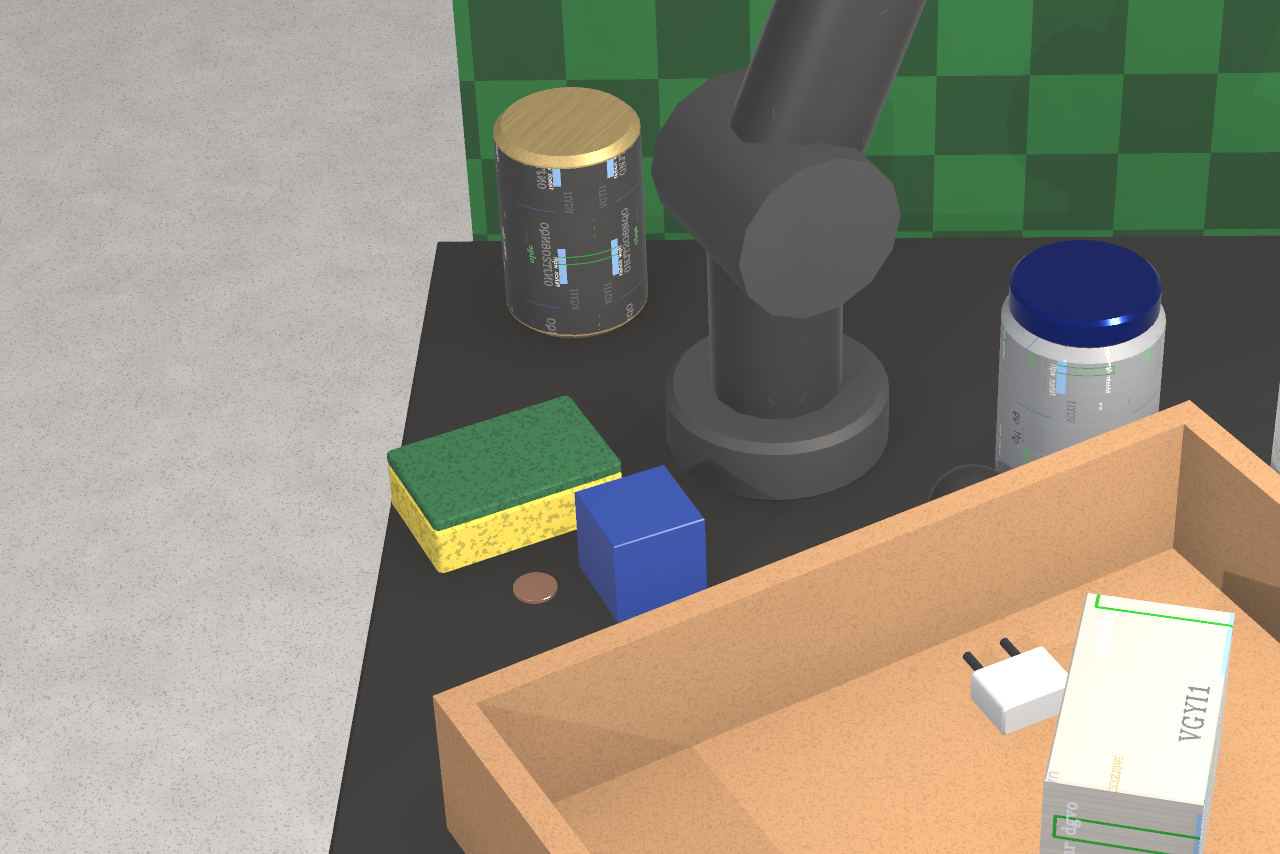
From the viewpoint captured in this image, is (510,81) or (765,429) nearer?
(765,429)

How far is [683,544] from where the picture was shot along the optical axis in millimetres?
1349

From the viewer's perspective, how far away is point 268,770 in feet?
8.43

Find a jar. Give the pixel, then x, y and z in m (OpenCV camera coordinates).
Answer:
[1076,348], at (0.194, -0.035, 1.333)

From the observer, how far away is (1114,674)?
3.937 ft

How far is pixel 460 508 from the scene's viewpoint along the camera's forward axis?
1.38 meters

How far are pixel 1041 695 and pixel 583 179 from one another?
1.201 ft

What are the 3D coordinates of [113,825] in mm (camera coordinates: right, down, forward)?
(-444, 336, 2525)

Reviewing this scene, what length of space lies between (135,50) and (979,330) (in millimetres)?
2216

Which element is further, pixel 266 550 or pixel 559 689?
pixel 266 550

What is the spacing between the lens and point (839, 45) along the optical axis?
1.31m

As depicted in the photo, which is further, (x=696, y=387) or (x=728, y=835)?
(x=696, y=387)

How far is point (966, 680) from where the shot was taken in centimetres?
131.6

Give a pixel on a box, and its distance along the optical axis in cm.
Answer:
(1138, 730), 117.3 cm

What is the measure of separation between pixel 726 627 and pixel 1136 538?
0.721ft

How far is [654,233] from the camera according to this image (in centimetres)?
186.4

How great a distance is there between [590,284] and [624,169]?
6.4 centimetres

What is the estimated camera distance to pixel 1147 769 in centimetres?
115.6

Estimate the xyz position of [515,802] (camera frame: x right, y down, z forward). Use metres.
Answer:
(-0.048, 0.146, 1.163)
